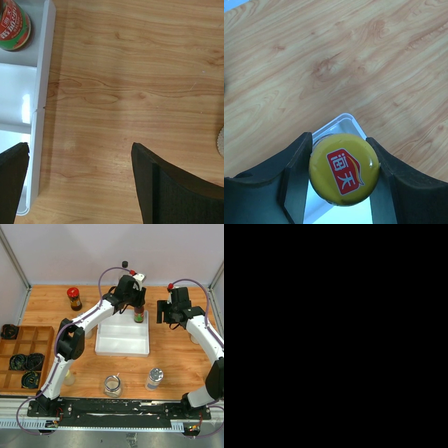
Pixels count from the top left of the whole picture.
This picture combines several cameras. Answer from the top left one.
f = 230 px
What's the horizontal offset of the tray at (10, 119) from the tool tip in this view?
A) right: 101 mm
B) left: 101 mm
B
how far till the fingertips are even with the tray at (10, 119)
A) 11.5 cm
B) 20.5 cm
A
